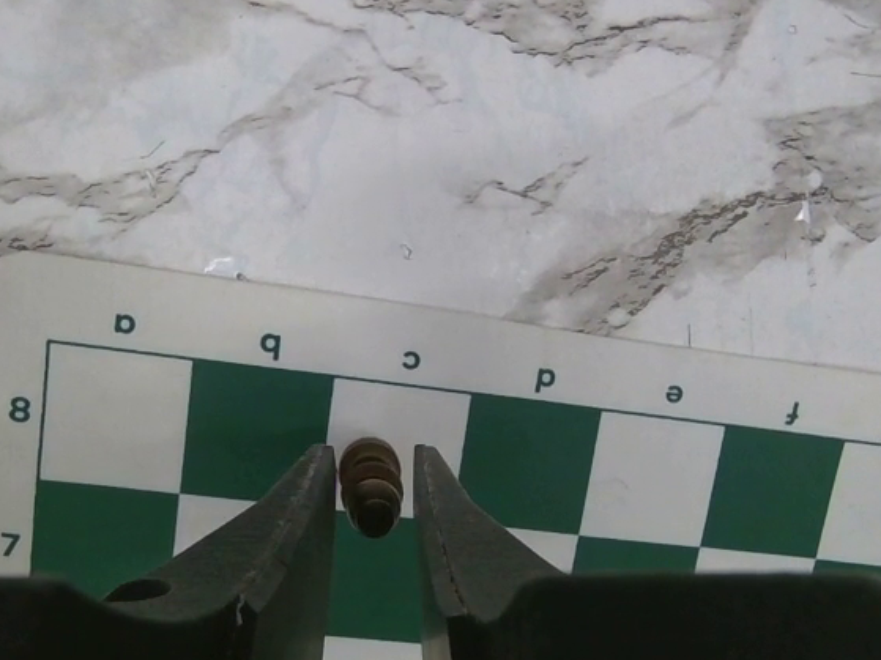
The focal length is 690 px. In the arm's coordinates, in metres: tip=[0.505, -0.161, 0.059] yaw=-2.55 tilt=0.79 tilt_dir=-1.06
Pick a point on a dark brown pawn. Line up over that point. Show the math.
Dark brown pawn: at (369, 463)
Spot straight below the gripper: (368, 437)
Gap right in the picture ≈ 0.000 m
Gap up in the picture ≈ -0.004 m
Picture right, in the arm's axes = (cos(yaw), sin(yaw)) = (cos(-2.55), sin(-2.55)) = (-0.830, -0.558)
Picture up, in the arm's axes = (-sin(yaw), cos(yaw)) = (0.558, -0.830)
Move = gap right × picture right + gap up × picture up = 0.000 × (-0.830, -0.558) + (-0.004) × (0.558, -0.830) = (-0.002, 0.003) m
Goal = tip + move = (0.505, -0.161) + (-0.002, 0.003) = (0.503, -0.158) m
Length of the move = √((-0.002)² + 0.003²) = 0.004 m
Lined up already (within 0.02 m)? 0.004 < 0.02, so yes
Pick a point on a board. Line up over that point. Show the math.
Board: at (657, 459)
Spot straight below the gripper: (368, 437)
Gap right in the picture ≈ 0.082 m
Gap up in the picture ≈ -0.008 m
Picture right, in the arm's axes = (cos(yaw), sin(yaw)) = (cos(-2.55), sin(-2.55)) = (-0.830, -0.558)
Picture up, in the arm's axes = (-sin(yaw), cos(yaw)) = (0.558, -0.830)
Move = gap right × picture right + gap up × picture up = 0.082 × (-0.830, -0.558) + (-0.008) × (0.558, -0.830) = (-0.073, -0.039) m
Goal = tip + move = (0.505, -0.161) + (-0.073, -0.039) = (0.432, -0.200) m
Length of the move = √((-0.073)² + (-0.039)²) = 0.083 m
Lined up already (within 0.02 m)? 0.083 ≥ 0.02, so no
